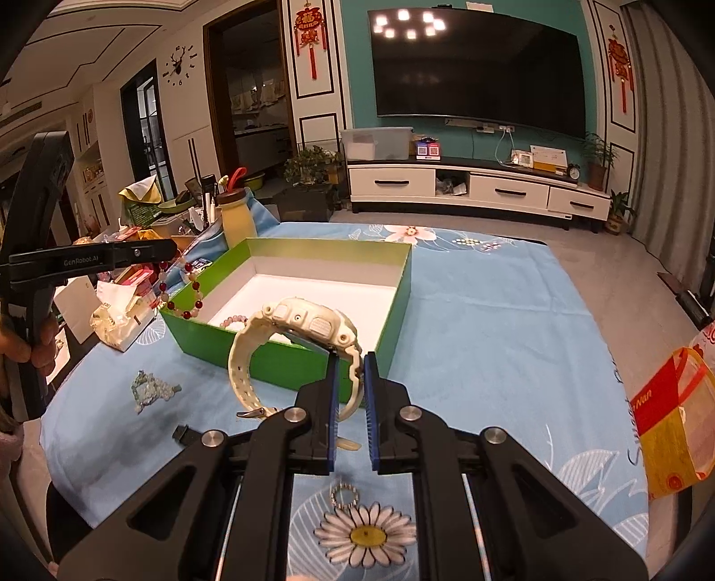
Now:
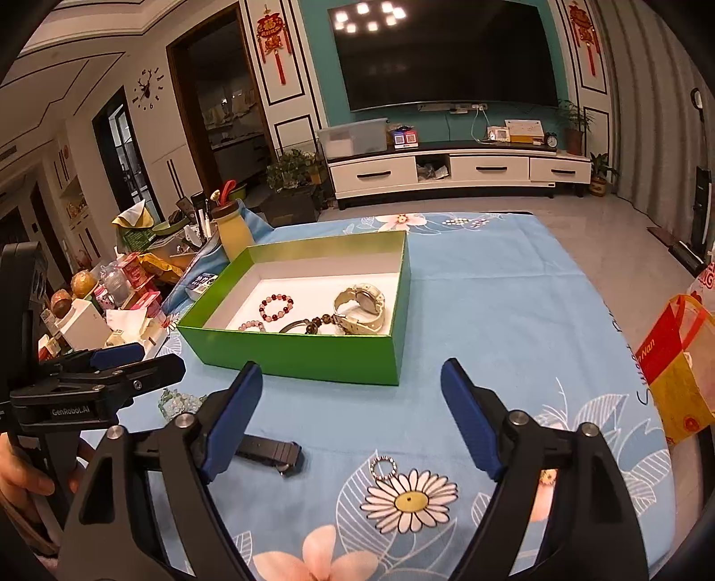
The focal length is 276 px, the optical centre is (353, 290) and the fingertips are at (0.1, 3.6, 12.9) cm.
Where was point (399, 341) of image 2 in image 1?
[385, 359]
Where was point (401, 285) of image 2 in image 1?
[397, 301]
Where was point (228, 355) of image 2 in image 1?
[207, 348]
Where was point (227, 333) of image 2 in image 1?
[207, 327]
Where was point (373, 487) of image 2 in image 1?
[330, 514]
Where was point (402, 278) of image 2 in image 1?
[399, 294]
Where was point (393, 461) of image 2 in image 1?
[356, 491]
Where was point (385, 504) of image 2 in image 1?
[340, 533]
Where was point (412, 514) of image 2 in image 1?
[366, 548]
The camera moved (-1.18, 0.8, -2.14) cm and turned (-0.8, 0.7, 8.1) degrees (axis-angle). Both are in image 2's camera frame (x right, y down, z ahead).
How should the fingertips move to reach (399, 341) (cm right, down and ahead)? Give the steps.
Same point in image 1: (385, 359)
Lens distortion: too large to triangulate
Estimated depth ~ 26.7 cm
Right of the camera = (x - centre x) * depth / focal length = (399 - 353) * 26.7 / 276 = 4.5 cm
Down from the camera = (y - centre y) * depth / focal length = (341 - 290) * 26.7 / 276 = 4.9 cm
Offset = (right, down, depth) - fingertips = (4.5, 4.9, 26.7) - (0.1, 3.6, 12.9) = (4.4, 1.3, 13.8) cm
Between the fingers? no
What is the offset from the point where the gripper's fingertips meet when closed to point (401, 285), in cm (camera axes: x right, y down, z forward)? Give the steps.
Same point in image 1: (397, 301)
Lens distortion: small
Without the rotation = (397, 301) rotated by (0.8, -0.7, -8.1) degrees = (394, 291)
Shift in x = 394 - 401 = -7 px, too small to triangulate
Estimated depth ~ 29.8 cm
Right of the camera = (x - centre x) * depth / focal length = (401 - 353) * 29.8 / 276 = 5.2 cm
Down from the camera = (y - centre y) * depth / focal length = (285 - 290) * 29.8 / 276 = -0.5 cm
Offset = (right, down, depth) - fingertips = (5.2, -0.5, 29.8) - (0.1, 3.6, 12.9) = (5.1, -4.1, 16.9) cm
Between the fingers? no
